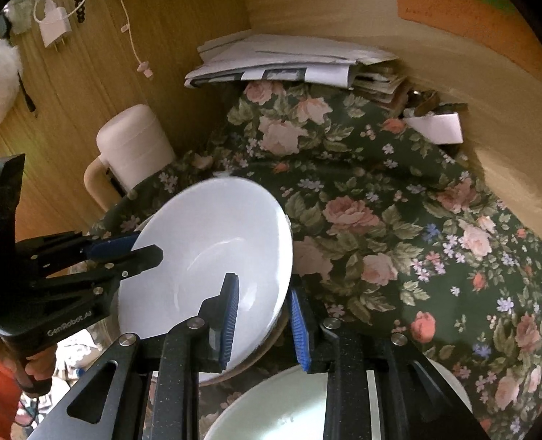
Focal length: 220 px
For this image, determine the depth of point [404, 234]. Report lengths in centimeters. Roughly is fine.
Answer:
20 cm
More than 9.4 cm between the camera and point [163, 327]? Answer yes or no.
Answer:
Yes
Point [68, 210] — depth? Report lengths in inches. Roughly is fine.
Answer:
9 in
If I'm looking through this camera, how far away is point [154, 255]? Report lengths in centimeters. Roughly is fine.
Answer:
16 cm
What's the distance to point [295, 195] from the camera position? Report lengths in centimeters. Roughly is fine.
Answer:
25 cm
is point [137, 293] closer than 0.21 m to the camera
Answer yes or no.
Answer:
Yes
